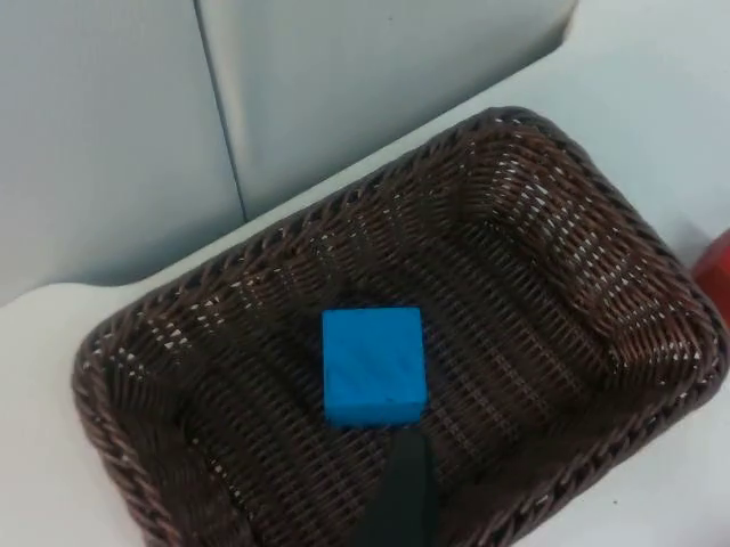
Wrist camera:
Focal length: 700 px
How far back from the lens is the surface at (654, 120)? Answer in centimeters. Looks like 48.4 centimeters.
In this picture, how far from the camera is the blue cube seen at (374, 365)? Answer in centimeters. 33.7 centimeters, roughly.
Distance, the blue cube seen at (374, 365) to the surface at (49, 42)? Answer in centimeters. About 19.5 centimeters, straight-line.
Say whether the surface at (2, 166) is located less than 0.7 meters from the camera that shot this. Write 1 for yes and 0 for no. 1
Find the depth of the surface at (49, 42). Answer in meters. Depth: 0.278 meters.
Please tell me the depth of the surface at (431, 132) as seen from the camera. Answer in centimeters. 47.8 centimeters from the camera.
